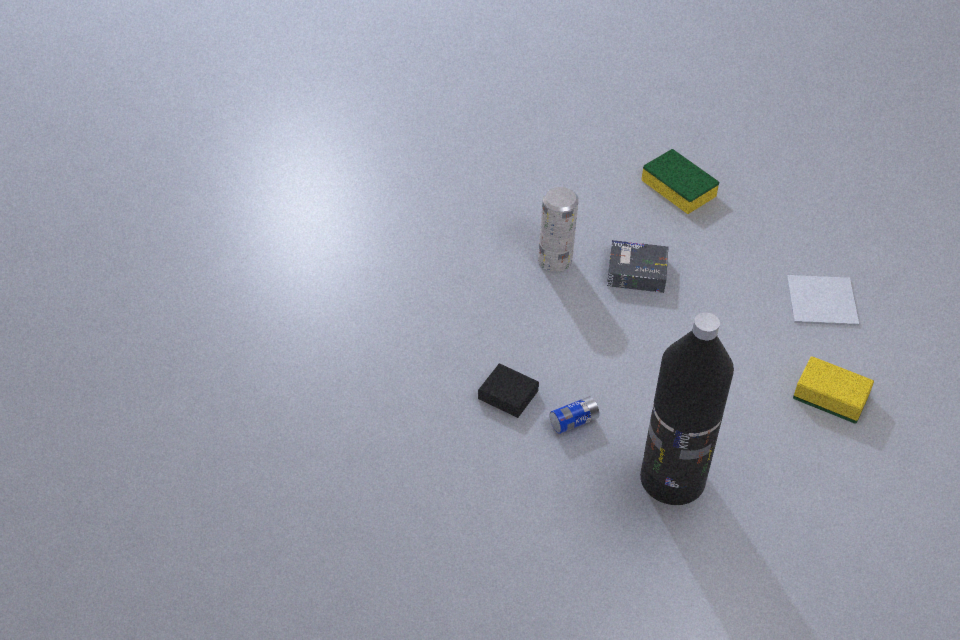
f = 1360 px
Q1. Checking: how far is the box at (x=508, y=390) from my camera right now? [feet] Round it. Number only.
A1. 6

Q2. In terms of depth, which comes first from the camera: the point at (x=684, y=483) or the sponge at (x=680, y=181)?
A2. point at (x=684, y=483)

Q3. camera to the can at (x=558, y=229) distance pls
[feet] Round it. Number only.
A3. 7

